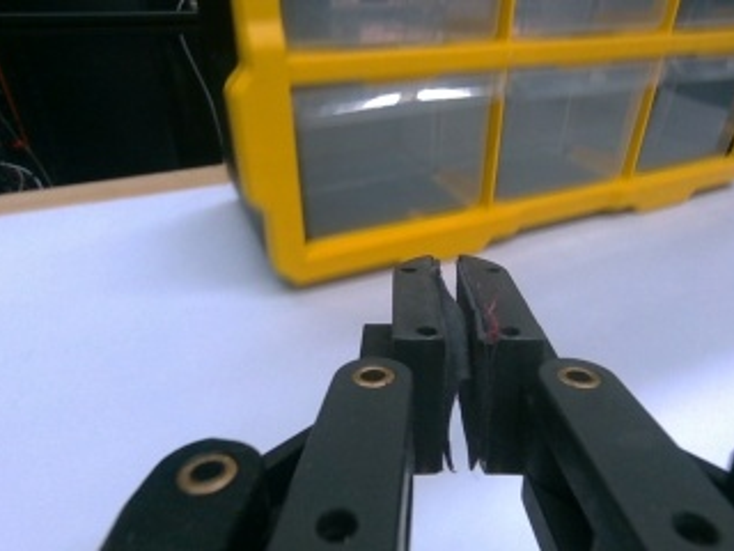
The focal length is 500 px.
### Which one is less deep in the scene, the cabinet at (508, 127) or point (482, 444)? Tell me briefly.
point (482, 444)

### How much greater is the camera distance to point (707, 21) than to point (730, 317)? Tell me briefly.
Point (707, 21) is 52 mm farther back.

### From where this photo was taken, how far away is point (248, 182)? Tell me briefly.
It's about 234 mm away.

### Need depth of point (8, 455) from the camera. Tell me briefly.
That's 193 mm.

